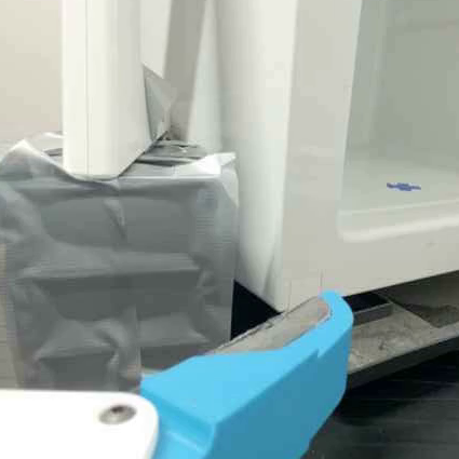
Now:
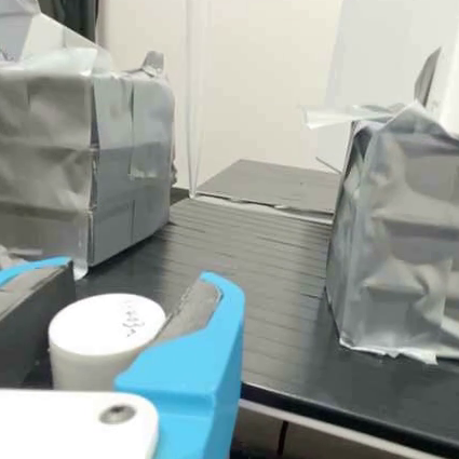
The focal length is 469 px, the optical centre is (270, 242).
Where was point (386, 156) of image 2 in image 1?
[9, 208]
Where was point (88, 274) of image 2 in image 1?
out of view
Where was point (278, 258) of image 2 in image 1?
hidden
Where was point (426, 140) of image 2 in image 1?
[52, 185]
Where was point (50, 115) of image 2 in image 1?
out of view
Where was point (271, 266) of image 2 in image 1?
out of view
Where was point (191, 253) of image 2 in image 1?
out of view
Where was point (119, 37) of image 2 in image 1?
out of view
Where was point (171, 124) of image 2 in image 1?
out of view
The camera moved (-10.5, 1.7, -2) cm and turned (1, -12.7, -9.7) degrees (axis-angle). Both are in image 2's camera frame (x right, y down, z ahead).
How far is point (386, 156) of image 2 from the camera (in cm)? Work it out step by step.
Match in image 1: (9, 208)
Lens distortion: small
Corrected for the turn = (9, 208) rotated by (-1, 12.7, 9.7) degrees = (140, 188)
Shift in x = 140 - 386 = -246 px
Pixels from centre = 140 - 270 = -130 px
Depth = (focal length * move right - pixels from centre * move ahead) / shift = (469 * (-10.5) - (-130) * (-2)) / (-246) = (-4924.5 - 260) / (-246) = -5184.5 / (-246) = 21.1 cm
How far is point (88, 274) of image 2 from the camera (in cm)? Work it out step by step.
Match in image 1: out of view, so can't triangulate
Depth by eye: about 29.1 cm
